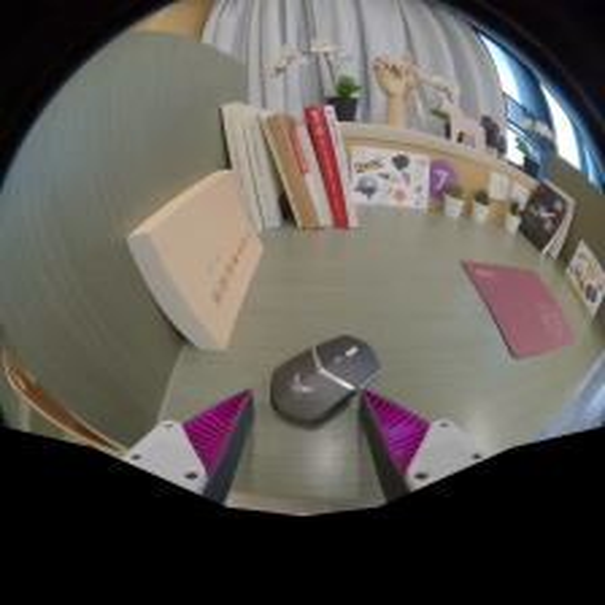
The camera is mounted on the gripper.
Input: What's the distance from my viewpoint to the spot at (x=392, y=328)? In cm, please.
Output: 25.9
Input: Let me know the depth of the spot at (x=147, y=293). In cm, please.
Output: 18.7
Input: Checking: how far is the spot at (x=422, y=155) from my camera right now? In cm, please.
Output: 45.9
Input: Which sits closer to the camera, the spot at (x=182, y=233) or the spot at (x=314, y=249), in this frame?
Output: spot at (x=182, y=233)
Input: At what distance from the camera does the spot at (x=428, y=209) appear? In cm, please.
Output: 54.0
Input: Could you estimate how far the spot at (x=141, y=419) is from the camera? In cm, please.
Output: 15.8
